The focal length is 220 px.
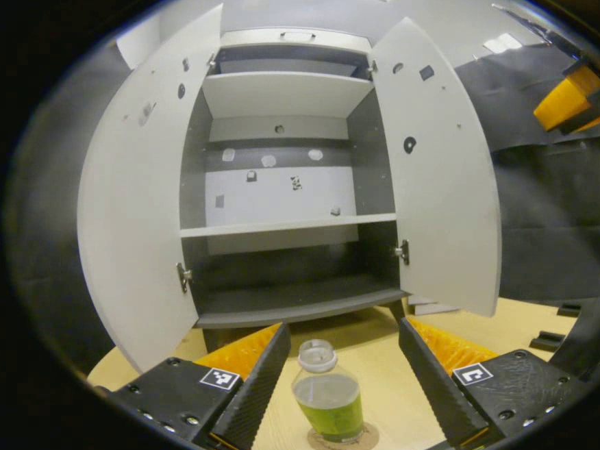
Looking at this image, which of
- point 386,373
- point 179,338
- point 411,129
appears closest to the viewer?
point 179,338

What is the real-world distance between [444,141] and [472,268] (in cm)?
22.9

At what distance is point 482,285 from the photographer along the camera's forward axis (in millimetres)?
212

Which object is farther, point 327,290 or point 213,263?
point 213,263

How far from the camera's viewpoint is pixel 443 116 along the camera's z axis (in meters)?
0.256

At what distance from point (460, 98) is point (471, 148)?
100 mm

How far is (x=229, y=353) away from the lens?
0.326ft

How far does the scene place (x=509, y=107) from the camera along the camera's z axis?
0.478 meters

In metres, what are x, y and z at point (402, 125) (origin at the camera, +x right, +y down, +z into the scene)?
(0.199, -0.236, 0.372)

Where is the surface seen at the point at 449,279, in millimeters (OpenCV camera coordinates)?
(235, 101, 281)

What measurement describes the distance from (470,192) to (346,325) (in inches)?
18.65

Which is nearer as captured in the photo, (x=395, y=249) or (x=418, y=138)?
(x=418, y=138)

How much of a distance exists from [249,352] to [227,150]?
0.672 metres

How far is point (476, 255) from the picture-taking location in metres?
0.227

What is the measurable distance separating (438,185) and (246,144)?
0.577m

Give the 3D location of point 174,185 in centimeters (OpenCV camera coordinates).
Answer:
(-22.9, -7.7, 34.1)

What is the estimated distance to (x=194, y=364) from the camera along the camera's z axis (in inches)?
3.00

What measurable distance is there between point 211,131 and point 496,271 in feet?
2.721

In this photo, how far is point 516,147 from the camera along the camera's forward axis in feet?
1.767

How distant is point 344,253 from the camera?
25.77 inches

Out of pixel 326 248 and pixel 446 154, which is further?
pixel 326 248

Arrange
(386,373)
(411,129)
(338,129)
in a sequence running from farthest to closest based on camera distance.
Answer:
(338,129) > (411,129) > (386,373)

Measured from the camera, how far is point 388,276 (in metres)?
0.483
